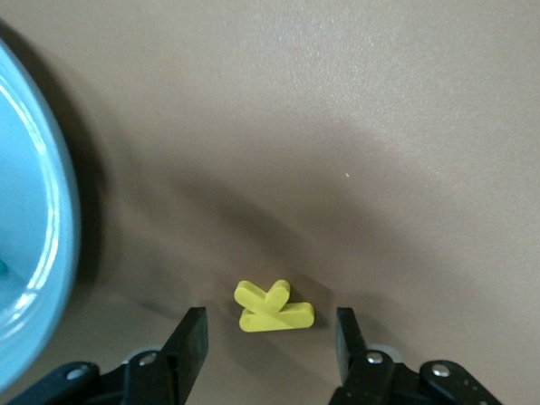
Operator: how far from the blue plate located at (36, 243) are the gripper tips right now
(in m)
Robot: 0.112m, roughly.
